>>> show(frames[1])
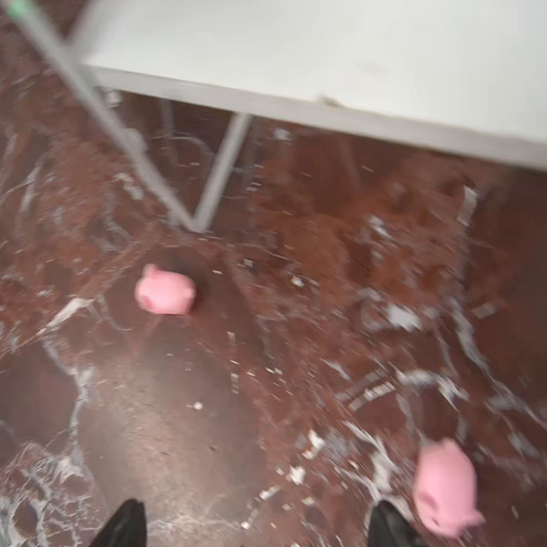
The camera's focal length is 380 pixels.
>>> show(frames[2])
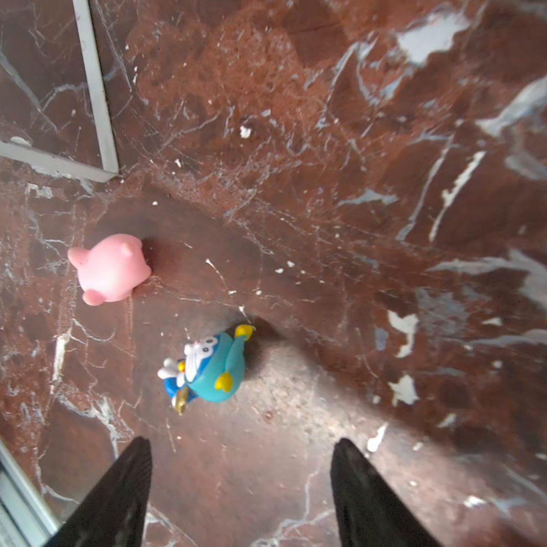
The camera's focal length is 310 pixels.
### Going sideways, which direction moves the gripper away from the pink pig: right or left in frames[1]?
right

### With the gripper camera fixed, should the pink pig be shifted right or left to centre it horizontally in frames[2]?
right

